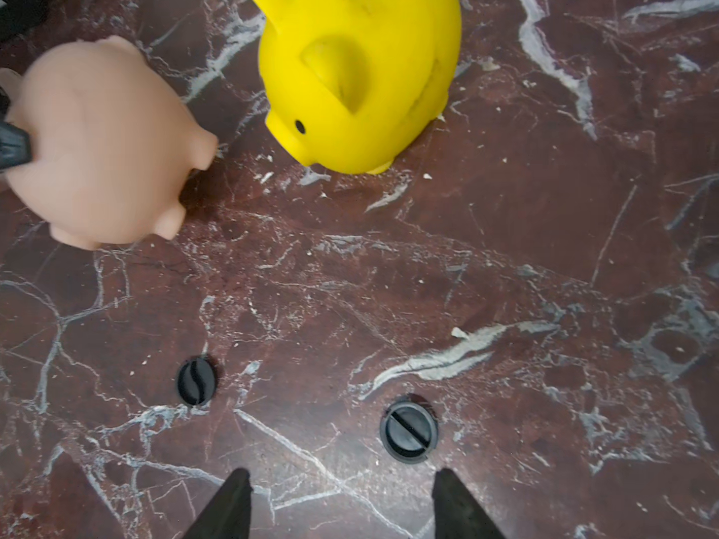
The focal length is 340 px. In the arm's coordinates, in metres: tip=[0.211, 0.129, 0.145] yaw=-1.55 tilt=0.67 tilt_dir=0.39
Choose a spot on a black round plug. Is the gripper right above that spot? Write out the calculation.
Black round plug: at (408, 431)
Where the gripper would land: (397, 409)
Error right in the image ~ 0.007 m
Error up in the image ~ -0.012 m
Image right, in the arm's axes = (cos(yaw), sin(yaw)) = (cos(-1.55), sin(-1.55)) = (0.021, -1.000)
Image up, in the arm's axes = (-sin(yaw), cos(yaw)) = (1.000, 0.021)
Move = error right * image right + error up * image up = 0.007 * (0.021, -1.000) + (-0.012) * (1.000, 0.021) = (-0.012, -0.007) m
Target = tip + move = (0.211, 0.129) + (-0.012, -0.007) = (0.199, 0.122) m
Distance to move = sqrt((-0.012)**2 + (-0.007)**2) = 0.014 m
Lined up (within 0.02 m)? 0.014 < 0.02, so yes
